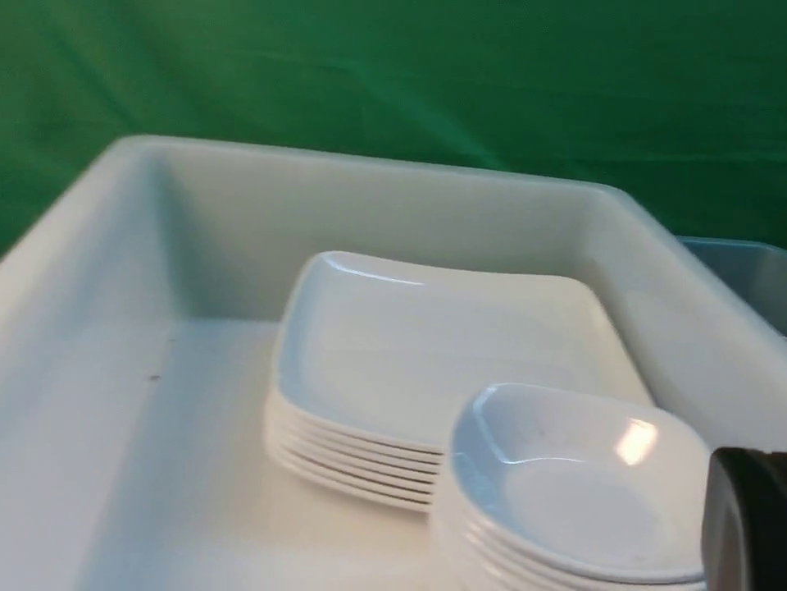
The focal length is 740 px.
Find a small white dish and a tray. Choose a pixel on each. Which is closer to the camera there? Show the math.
Small white dish: at (405, 333), depth ≈ 52.6 cm
Tray: at (125, 495), depth ≈ 41.8 cm
Comparison: 41.8 < 52.6
Closer: tray
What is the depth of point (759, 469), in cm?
10.5
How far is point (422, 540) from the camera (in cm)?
41.7
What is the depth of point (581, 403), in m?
0.378
